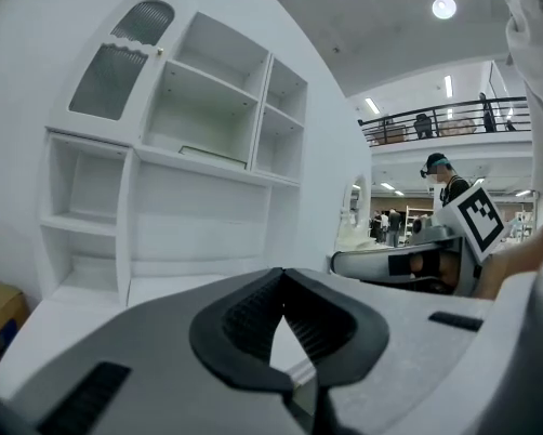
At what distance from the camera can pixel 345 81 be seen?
3371 millimetres

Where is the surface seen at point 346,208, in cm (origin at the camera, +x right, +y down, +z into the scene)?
(73.1, -7.7, 149.7)

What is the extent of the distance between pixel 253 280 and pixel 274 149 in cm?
94.1

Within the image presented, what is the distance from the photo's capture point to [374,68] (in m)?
2.719

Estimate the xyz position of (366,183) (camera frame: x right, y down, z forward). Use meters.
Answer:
(1.127, -0.384, 1.731)

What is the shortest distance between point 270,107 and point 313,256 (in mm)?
1088

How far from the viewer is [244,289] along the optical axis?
0.291 feet

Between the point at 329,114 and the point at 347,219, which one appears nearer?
the point at 329,114

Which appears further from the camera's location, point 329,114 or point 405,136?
point 405,136

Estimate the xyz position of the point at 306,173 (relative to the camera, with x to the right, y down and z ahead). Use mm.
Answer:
(248, -308, 1106)

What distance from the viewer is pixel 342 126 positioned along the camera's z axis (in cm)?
137.3

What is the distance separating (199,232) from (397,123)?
4.824 meters

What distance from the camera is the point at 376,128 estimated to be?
3.359m

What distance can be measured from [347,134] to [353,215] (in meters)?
0.871

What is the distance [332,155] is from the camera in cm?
129.3

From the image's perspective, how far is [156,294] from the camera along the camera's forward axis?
20.58 inches

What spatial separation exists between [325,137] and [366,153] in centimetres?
98.8

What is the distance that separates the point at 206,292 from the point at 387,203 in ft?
24.547

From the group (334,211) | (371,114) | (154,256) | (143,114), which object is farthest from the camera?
(371,114)

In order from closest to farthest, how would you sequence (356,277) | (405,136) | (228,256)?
(356,277) → (228,256) → (405,136)

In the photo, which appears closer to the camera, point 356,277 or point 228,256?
point 356,277

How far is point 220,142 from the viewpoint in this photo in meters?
0.732

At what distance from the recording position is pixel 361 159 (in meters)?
1.709
